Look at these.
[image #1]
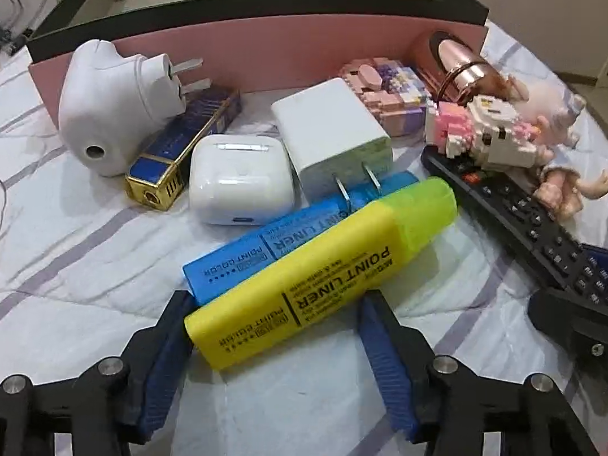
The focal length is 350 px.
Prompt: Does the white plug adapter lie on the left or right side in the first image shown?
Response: Left.

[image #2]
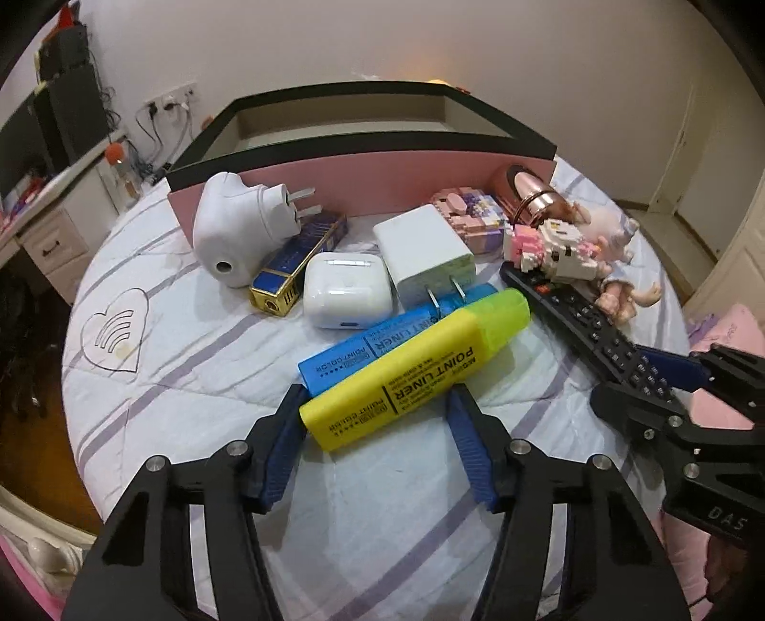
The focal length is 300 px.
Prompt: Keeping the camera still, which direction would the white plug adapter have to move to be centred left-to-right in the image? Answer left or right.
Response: Right.

